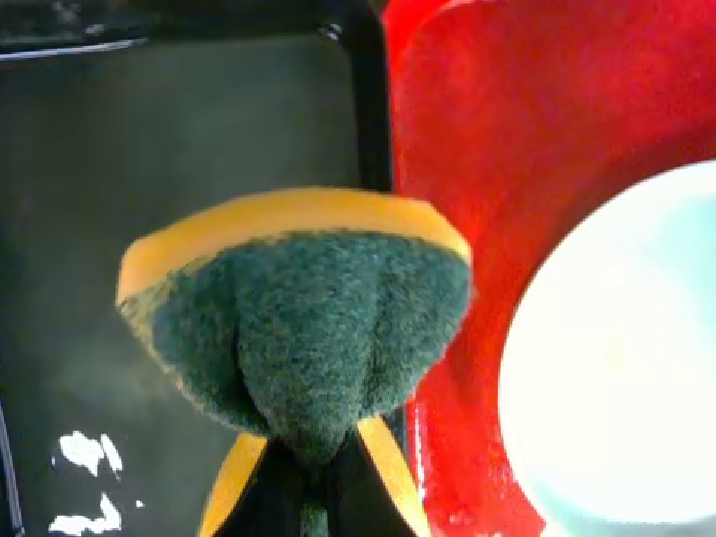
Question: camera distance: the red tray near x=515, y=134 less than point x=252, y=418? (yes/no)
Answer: No

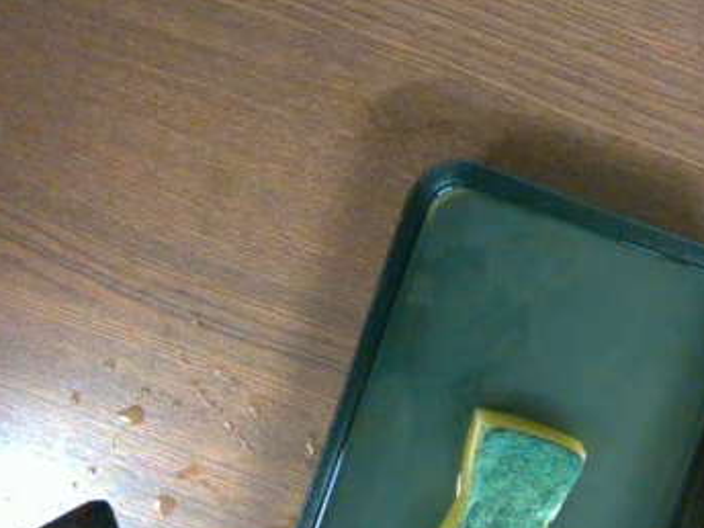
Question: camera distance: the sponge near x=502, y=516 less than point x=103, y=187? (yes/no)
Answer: Yes

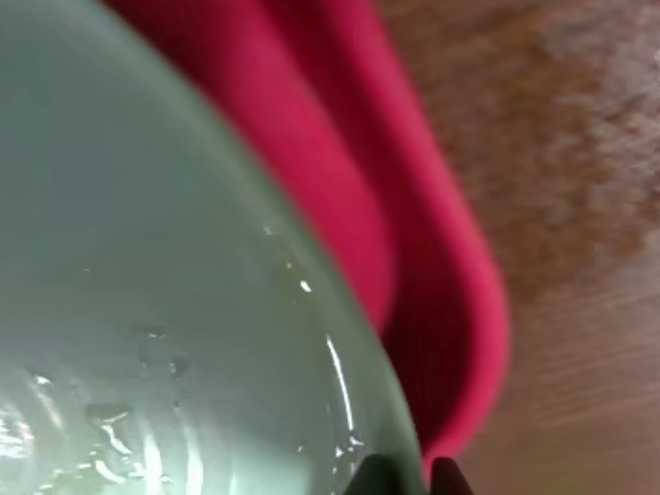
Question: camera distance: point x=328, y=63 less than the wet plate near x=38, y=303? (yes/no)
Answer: Yes

